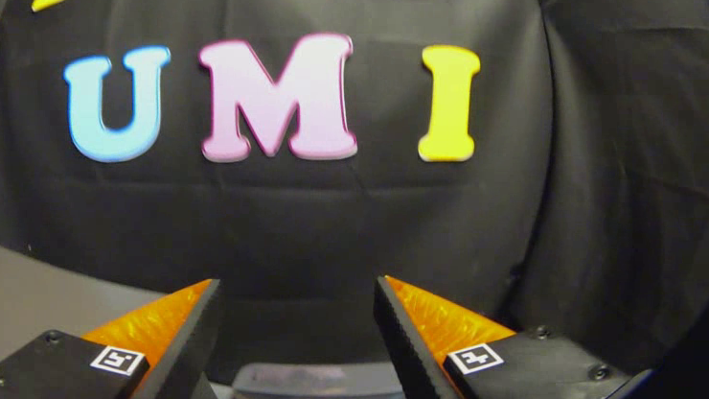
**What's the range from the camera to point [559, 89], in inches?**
Around 25.0 inches.

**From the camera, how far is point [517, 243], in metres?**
Around 0.746 metres.

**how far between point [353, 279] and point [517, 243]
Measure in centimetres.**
Around 45.2 centimetres.

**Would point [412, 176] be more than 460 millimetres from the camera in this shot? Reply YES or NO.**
YES.

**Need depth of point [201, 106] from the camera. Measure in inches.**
Around 22.1 inches.

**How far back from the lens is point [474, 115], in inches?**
Around 25.4 inches.

